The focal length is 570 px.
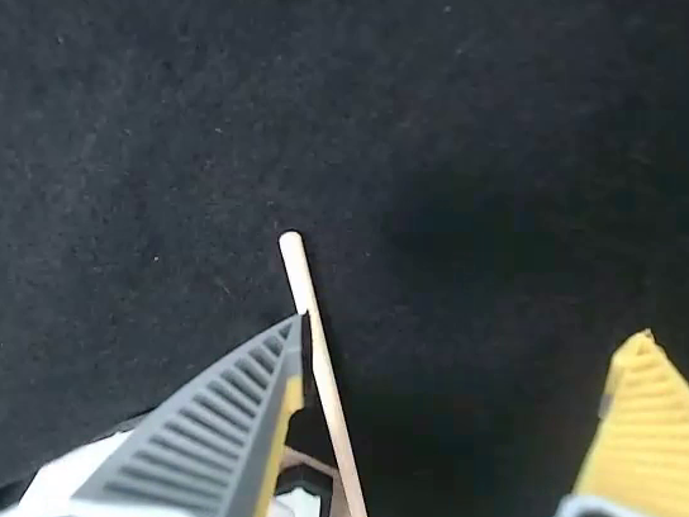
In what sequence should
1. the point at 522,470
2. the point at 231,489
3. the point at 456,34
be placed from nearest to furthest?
the point at 231,489, the point at 456,34, the point at 522,470

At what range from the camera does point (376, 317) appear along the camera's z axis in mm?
169

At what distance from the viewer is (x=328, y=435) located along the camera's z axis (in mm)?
191

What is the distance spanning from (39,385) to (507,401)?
0.492ft

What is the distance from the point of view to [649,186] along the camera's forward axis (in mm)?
147

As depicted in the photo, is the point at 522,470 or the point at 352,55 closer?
the point at 352,55

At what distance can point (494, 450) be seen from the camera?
19.7cm

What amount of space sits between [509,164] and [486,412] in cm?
8.6

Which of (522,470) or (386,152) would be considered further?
(522,470)

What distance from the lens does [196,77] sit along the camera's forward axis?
13.6 cm

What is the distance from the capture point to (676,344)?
172 mm

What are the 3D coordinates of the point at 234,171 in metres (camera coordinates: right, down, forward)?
(-0.028, -0.022, 0.148)

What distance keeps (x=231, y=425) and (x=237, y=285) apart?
7.3 centimetres

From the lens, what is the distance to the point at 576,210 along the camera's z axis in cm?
15.1

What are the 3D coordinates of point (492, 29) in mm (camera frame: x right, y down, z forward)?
(33, -52, 130)

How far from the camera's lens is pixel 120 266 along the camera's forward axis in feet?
0.533

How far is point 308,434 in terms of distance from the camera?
0.191 meters

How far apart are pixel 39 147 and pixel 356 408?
0.392 feet

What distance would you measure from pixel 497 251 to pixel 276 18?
82 mm

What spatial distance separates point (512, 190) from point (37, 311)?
0.140 metres

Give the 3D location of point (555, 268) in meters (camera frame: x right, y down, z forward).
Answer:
(0.058, 0.003, 0.160)

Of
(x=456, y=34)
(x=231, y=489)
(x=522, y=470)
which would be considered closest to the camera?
(x=231, y=489)

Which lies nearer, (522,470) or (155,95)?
(155,95)
